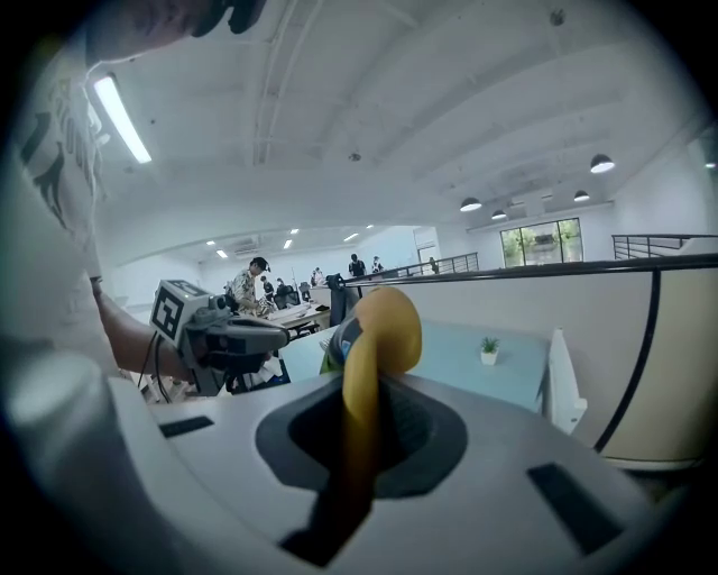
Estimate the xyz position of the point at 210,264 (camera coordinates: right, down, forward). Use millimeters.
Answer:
(-5247, -678, 4453)

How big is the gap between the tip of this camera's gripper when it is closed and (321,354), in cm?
81.6

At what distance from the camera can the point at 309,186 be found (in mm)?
2940

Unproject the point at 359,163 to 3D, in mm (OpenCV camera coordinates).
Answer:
(-158, -2794, 3393)

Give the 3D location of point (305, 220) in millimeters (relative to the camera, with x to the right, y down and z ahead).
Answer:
(-1142, -1205, 2958)

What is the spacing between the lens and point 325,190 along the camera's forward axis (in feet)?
10.247

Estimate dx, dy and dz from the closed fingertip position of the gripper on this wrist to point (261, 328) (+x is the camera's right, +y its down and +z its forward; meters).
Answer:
(-0.136, 0.007, 0.099)

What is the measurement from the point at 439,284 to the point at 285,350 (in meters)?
0.988

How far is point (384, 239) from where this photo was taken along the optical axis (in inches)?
227.33

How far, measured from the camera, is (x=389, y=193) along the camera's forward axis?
13.043 feet

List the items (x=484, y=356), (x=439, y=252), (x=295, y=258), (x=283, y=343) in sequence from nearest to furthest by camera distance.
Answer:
1. (x=283, y=343)
2. (x=484, y=356)
3. (x=439, y=252)
4. (x=295, y=258)

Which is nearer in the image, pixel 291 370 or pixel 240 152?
pixel 291 370

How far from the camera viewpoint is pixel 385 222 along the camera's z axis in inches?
159.11

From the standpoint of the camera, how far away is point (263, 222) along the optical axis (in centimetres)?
253.6

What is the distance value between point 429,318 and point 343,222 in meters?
2.961

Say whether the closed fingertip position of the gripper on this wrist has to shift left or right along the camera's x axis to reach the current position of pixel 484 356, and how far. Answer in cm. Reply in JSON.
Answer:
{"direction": "right", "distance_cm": 40.3}

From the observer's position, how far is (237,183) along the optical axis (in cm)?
223.1

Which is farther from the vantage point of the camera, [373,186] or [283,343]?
[373,186]

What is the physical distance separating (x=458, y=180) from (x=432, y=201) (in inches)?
41.53

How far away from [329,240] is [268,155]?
366.8 cm

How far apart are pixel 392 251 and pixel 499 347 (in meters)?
5.288

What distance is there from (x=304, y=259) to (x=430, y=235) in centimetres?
449.1

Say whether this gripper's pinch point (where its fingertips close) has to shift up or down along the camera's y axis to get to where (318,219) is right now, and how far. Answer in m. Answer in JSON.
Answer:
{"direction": "up", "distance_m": 1.320}

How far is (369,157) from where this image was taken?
10.739 ft

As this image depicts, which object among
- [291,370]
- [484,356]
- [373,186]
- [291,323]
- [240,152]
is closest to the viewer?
[484,356]

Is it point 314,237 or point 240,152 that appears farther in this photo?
point 314,237

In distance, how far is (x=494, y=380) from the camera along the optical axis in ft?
1.286
